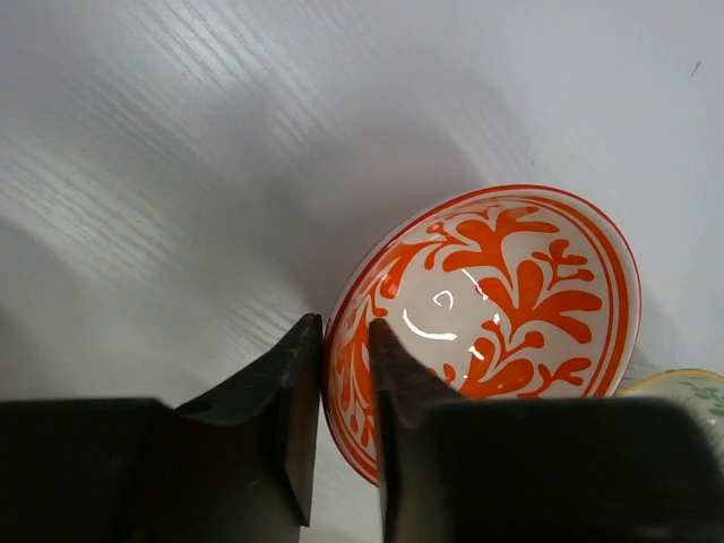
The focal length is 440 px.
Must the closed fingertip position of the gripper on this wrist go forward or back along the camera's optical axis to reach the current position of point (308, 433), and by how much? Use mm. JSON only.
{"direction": "back", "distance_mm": 45}

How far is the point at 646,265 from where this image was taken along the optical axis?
8.66 inches

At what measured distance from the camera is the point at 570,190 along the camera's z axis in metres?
0.20

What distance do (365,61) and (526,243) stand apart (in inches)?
3.50

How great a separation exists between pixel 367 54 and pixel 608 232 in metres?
0.10

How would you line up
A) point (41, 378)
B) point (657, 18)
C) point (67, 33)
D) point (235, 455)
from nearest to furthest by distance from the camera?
point (235, 455) → point (67, 33) → point (41, 378) → point (657, 18)

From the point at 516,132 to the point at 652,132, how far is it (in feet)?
0.23

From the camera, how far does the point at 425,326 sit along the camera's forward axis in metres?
0.18

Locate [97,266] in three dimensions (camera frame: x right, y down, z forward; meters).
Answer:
(-0.094, -0.004, 0.154)

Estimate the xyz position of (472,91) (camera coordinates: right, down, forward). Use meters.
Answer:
(0.041, -0.072, 0.171)

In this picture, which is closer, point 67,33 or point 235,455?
point 235,455

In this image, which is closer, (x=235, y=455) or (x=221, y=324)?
(x=235, y=455)

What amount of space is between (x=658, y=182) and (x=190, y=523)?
23.6cm

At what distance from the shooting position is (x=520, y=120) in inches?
7.07

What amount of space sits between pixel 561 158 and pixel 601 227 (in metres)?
0.06

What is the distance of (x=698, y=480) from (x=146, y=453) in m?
0.04

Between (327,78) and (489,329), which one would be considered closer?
(327,78)

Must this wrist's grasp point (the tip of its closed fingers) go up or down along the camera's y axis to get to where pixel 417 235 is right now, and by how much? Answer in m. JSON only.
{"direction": "up", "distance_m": 0.031}

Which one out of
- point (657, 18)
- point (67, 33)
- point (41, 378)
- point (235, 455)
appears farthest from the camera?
point (657, 18)

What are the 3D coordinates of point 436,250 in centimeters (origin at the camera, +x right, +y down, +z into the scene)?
(2.7, -1.0, 17.0)

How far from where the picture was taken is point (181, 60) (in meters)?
0.14

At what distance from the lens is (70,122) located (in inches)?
5.48

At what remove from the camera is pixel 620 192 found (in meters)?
0.20

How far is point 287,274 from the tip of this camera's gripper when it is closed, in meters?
0.04

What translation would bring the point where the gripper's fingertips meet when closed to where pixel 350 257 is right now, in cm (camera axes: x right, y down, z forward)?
(0.0, -2.4, 2.9)

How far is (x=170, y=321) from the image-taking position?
0.547 feet

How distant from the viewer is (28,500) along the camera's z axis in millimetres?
30
